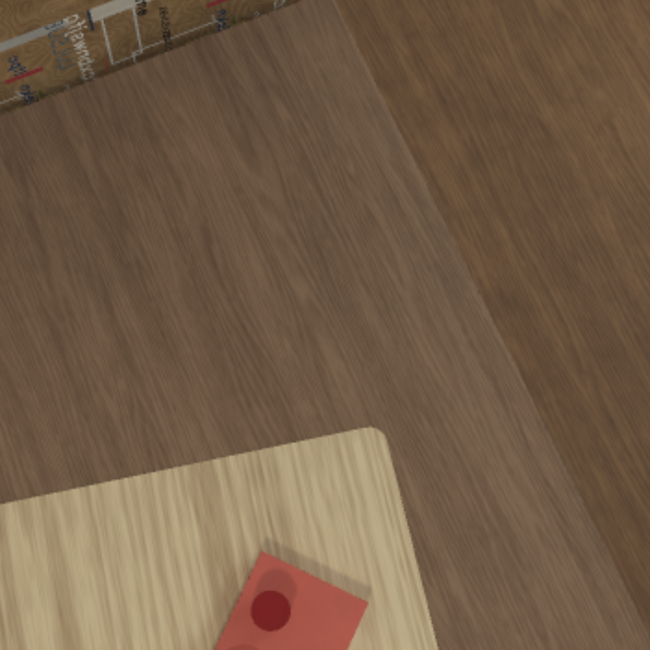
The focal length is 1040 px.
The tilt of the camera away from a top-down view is 18°.
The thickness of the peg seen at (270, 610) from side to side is 29 mm.
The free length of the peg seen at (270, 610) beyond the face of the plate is 19 mm.
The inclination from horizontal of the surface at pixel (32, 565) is 0°.
